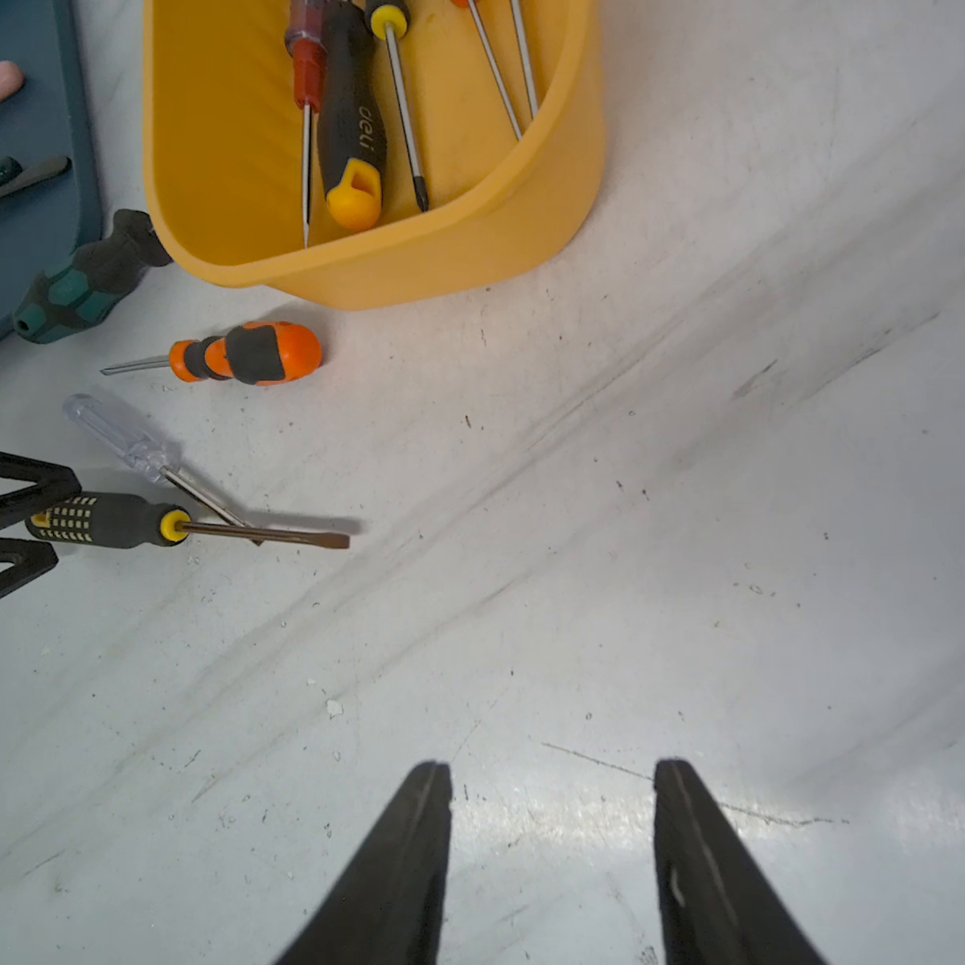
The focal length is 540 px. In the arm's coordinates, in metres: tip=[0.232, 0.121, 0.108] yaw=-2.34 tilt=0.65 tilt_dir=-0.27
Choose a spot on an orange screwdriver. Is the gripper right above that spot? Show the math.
Orange screwdriver: at (268, 353)
Going straight down, the gripper lands at: (649, 669)
Error right in the image ≈ -0.151 m
Error up in the image ≈ 0.111 m
Image right, in the arm's axes = (cos(yaw), sin(yaw)) = (cos(-2.34), sin(-2.34)) = (-0.696, -0.718)
Image up, in the arm's axes = (-sin(yaw), cos(yaw)) = (0.718, -0.696)
Move = error right × image right + error up × image up = -0.151 × (-0.696, -0.718) + 0.111 × (0.718, -0.696) = (0.185, 0.031) m
Target = tip + move = (0.232, 0.121) + (0.185, 0.031) = (0.417, 0.152) m
Distance to move = √(0.185² + 0.031²) = 0.188 m
Lined up (within 0.02 m)? 0.188 ≥ 0.02, so no
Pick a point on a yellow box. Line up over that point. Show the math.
Yellow box: at (515, 195)
Going straight down, the gripper lands at: (649, 669)
Error right in the image ≈ -0.023 m
Error up in the image ≈ 0.128 m
Image right, in the arm's axes = (cos(yaw), sin(yaw)) = (cos(-2.34), sin(-2.34)) = (-0.696, -0.718)
Image up, in the arm's axes = (-sin(yaw), cos(yaw)) = (0.718, -0.696)
Move = error right × image right + error up × image up = -0.023 × (-0.696, -0.718) + 0.128 × (0.718, -0.696) = (0.108, -0.073) m
Target = tip + move = (0.232, 0.121) + (0.108, -0.073) = (0.340, 0.048) m
Distance to move = √(0.108² + (-0.073)²) = 0.130 m
Lined up before moving (within 0.02 m)? 0.130 ≥ 0.02, so no
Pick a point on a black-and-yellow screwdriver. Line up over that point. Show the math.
Black-and-yellow screwdriver: at (113, 520)
Going straight down, the gripper lands at: (649, 669)
Error right in the image ≈ -0.248 m
Error up in the image ≈ 0.048 m
Image right, in the arm's axes = (cos(yaw), sin(yaw)) = (cos(-2.34), sin(-2.34)) = (-0.696, -0.718)
Image up, in the arm's axes = (-sin(yaw), cos(yaw)) = (0.718, -0.696)
Move = error right × image right + error up × image up = -0.248 × (-0.696, -0.718) + 0.048 × (0.718, -0.696) = (0.207, 0.145) m
Target = tip + move = (0.232, 0.121) + (0.207, 0.145) = (0.439, 0.266) m
Distance to move = √(0.207² + 0.145²) = 0.253 m
Lined up before moving (within 0.02 m)? 0.253 ≥ 0.02, so no
